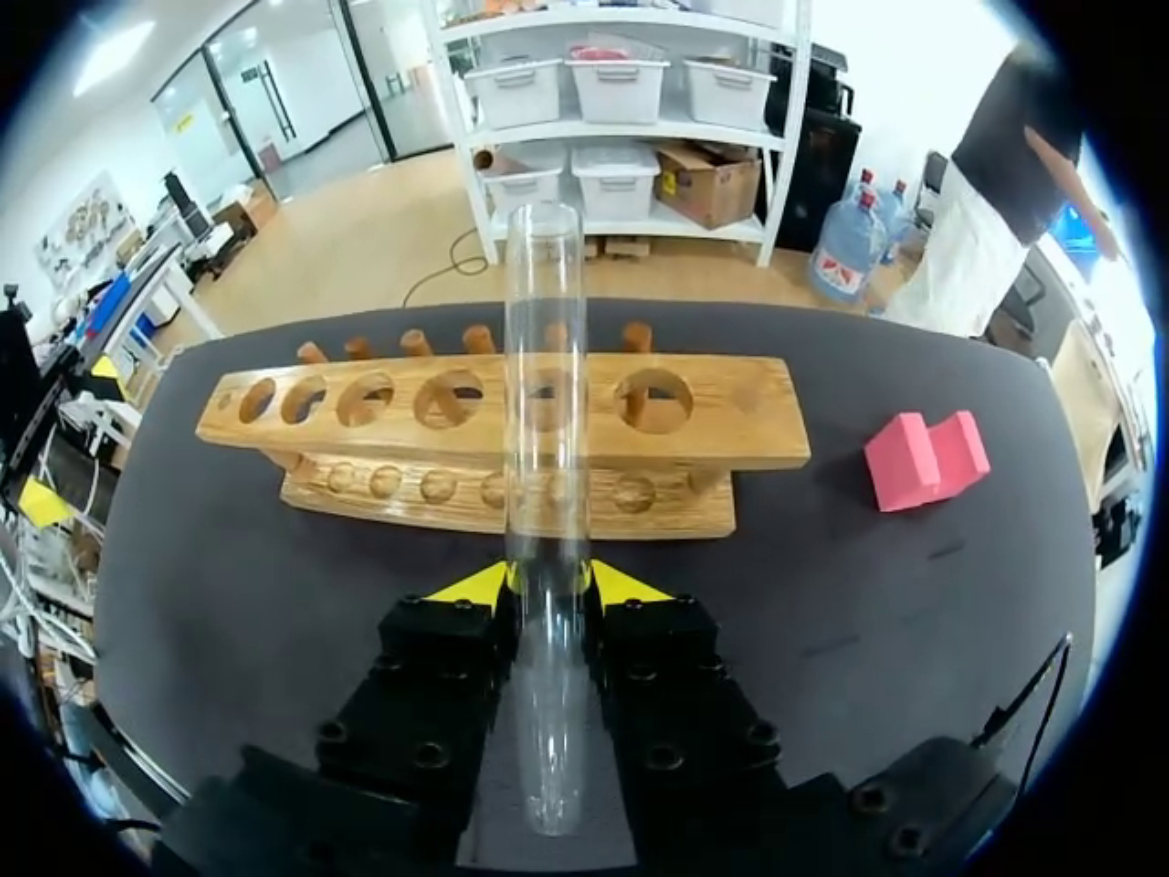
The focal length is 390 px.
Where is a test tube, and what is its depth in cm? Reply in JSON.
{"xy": [545, 466], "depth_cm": 9.0}
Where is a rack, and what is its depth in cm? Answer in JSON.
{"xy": [667, 223], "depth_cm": 126.9}
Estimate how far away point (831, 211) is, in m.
1.042
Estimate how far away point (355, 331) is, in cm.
25.8
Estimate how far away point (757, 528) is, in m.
0.162
